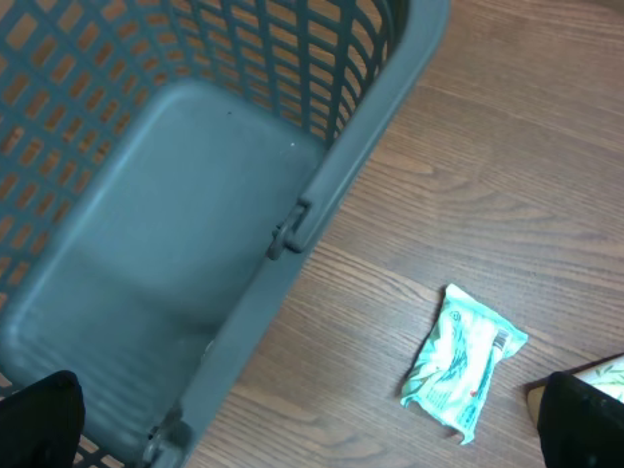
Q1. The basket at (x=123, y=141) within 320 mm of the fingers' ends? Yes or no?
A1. no

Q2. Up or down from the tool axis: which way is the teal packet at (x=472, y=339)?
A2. Down.

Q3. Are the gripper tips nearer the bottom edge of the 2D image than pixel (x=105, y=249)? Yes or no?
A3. Yes.

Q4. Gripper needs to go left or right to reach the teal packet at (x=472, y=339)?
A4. right

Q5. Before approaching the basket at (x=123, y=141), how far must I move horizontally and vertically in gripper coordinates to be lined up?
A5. Left by 19.4 cm / down by 3.5 cm.

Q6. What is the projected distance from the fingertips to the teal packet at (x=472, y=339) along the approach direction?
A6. Approx. 25.3 cm.

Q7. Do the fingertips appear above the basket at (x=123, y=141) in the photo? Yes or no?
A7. No.

